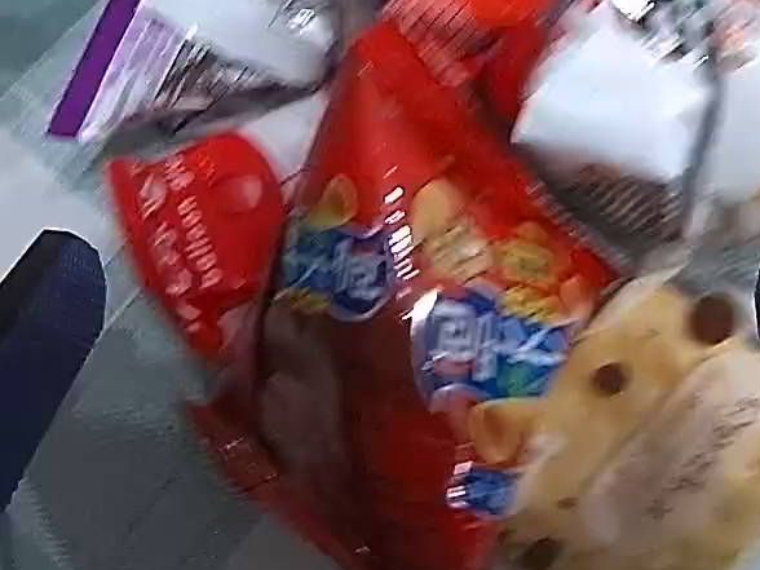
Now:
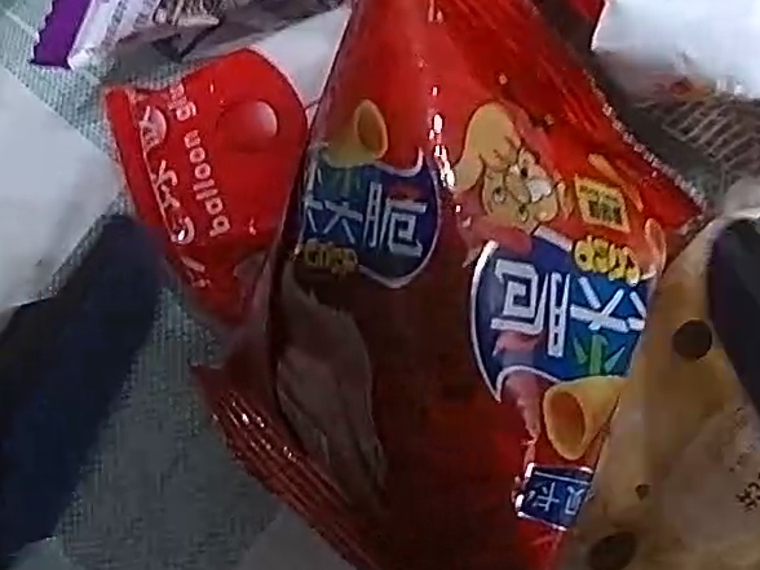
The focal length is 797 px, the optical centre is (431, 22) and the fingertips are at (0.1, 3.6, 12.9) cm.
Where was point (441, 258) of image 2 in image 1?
[393, 300]
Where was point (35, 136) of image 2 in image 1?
[39, 197]
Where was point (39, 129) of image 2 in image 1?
[43, 192]
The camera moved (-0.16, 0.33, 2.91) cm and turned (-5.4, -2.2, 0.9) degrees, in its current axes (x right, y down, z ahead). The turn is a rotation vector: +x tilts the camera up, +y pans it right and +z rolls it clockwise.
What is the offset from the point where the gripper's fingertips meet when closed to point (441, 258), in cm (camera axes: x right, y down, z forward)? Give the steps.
Match in image 1: (393, 300)
Lens distortion: too large to triangulate
Estimated depth ≈ 9.3 cm
Right of the camera = (x − centre x) × depth ÷ focal length = (441 − 431) × 9.3 ÷ 797 = 0.1 cm
Down from the camera = (y − centre y) × depth ÷ focal length = (258 − 22) × 9.3 ÷ 797 = 2.8 cm
From the fingertips = (right, down, depth) − fingertips = (0.1, 2.8, 9.3) − (0.1, 3.6, 12.9) = (0.0, -0.8, -3.6) cm
Between the fingers? maybe
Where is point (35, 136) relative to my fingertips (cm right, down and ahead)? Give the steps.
Match in image 1: (39, 197)
Lens distortion: too large to triangulate
Estimated depth ≈ 19.3 cm
Right of the camera ≈ -10.6 cm
Down from the camera ≈ 3.0 cm
From the fingertips = (right, down, depth) − fingertips = (-10.6, 3.0, 19.3) − (0.1, 3.6, 12.9) = (-10.7, -0.6, 6.4) cm
Between the fingers? no
